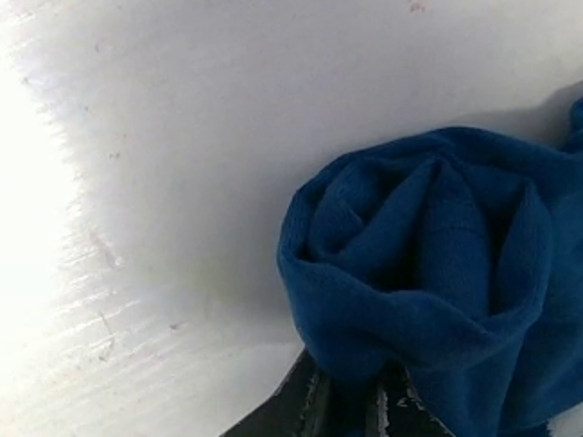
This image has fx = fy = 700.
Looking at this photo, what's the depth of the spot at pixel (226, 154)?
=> 129 millimetres.
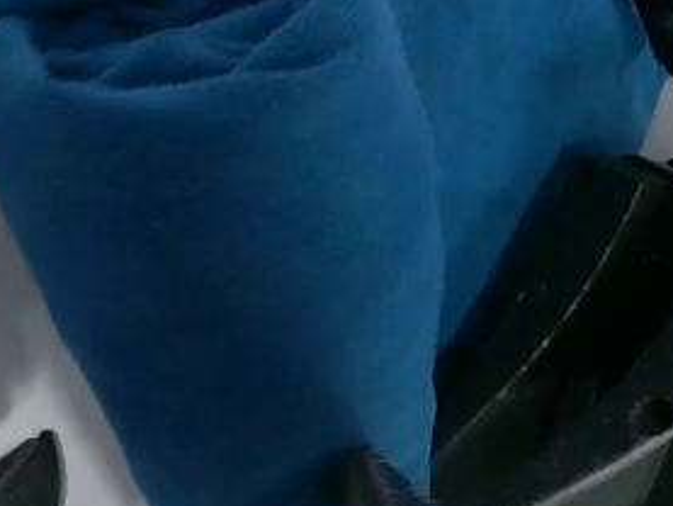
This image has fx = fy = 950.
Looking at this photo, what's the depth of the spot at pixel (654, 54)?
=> 238 millimetres.
